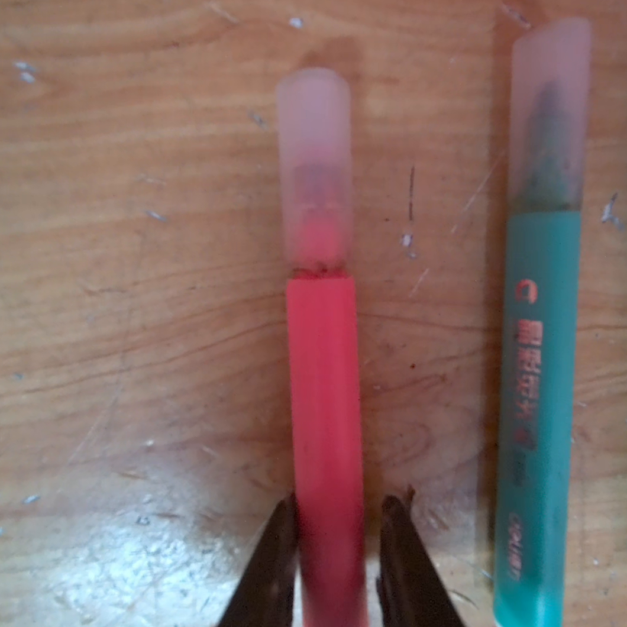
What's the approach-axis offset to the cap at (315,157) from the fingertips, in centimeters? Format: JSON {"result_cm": 3.0}
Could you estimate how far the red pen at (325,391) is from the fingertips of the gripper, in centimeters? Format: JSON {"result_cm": 3.4}
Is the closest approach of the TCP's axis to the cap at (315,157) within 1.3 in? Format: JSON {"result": false}
